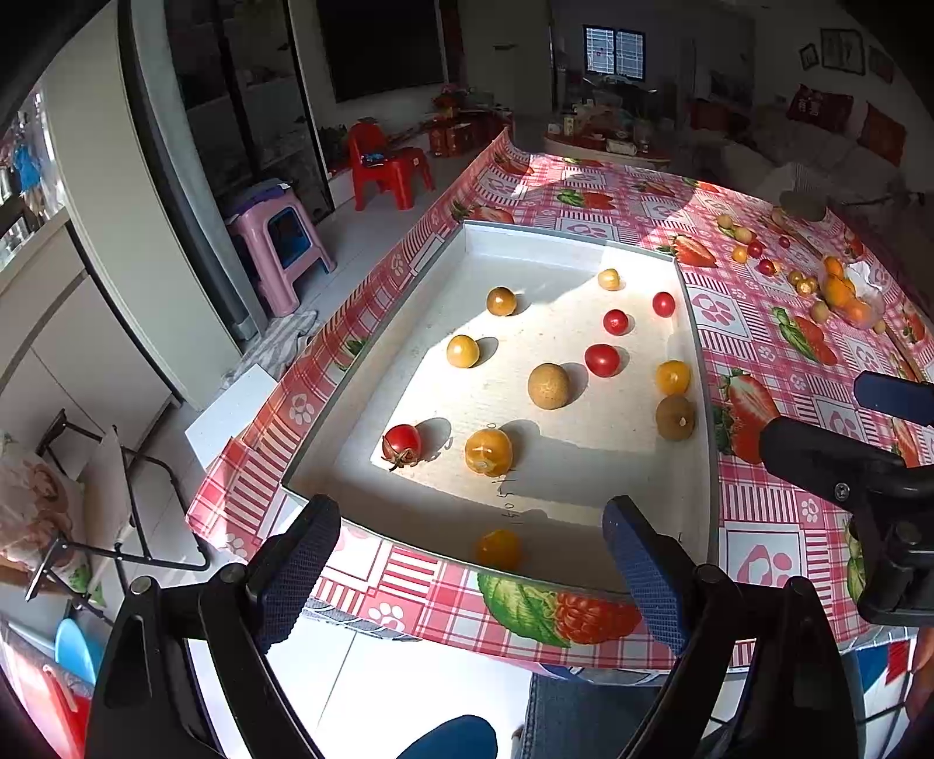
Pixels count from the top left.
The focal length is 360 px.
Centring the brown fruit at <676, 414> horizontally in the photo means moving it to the left.
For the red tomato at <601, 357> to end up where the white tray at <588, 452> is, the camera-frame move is 1.6 cm left, 5.7 cm down and 2.2 cm back.
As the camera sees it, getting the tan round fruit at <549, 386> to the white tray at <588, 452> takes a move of 2.3 cm right, 3.7 cm down and 0.4 cm back.
